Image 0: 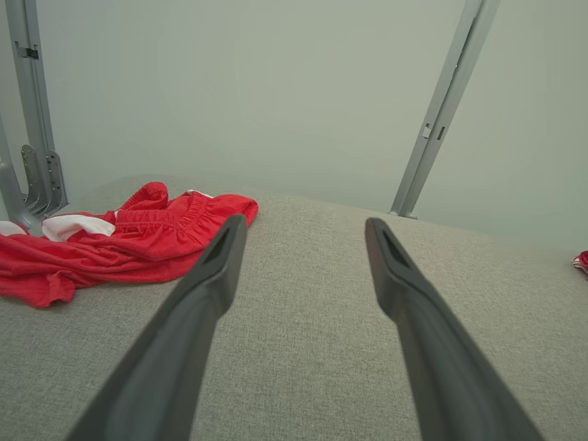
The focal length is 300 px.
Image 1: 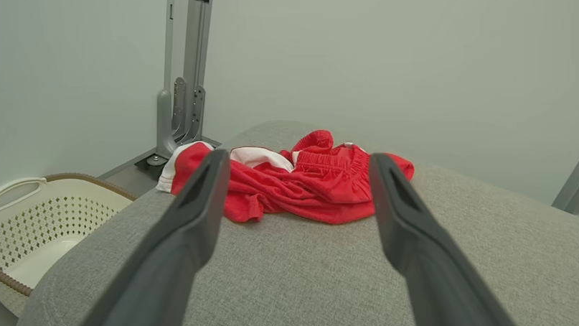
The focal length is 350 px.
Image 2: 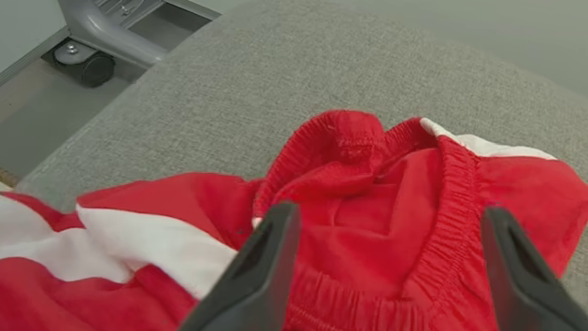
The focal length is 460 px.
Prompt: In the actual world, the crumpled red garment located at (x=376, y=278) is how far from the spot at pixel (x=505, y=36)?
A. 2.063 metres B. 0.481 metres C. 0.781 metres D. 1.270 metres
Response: B

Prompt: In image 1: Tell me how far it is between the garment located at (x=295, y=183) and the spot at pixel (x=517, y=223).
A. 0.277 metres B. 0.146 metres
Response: A

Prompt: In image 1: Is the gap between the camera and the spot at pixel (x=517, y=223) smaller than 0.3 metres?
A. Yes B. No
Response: B

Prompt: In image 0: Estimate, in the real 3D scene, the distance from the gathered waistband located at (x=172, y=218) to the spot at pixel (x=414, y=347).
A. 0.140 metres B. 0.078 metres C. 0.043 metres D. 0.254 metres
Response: D

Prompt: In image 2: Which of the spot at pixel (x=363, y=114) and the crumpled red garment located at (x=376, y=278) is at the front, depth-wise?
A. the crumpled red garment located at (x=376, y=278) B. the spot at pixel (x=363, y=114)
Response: A

